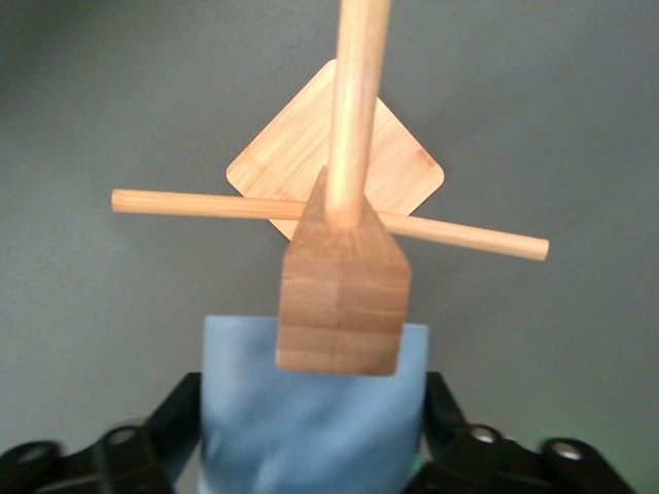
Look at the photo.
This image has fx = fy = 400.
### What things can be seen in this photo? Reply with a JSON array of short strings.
["square wooden board with rounded corners", "wooden rod lying sideways", "upright wooden rod", "brown wooden piece with a tapered top", "soft-looking blue item", "black gripper jaws", "grey surface"]

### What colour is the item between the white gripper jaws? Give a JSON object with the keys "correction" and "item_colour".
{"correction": "The gripper jaws are black, not white.", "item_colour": "blue"}

### For the log: distance between the surface at 635,89 and the surface at 69,467 (mm)? Just the number.
524

### In this image, which is closer: the surface at 231,293 or the point at 314,407?
point at 314,407

### How far from the point at 314,407 is the surface at 231,293 (mm)? Just the number.
348

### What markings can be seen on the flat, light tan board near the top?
Fine, straight grain lines

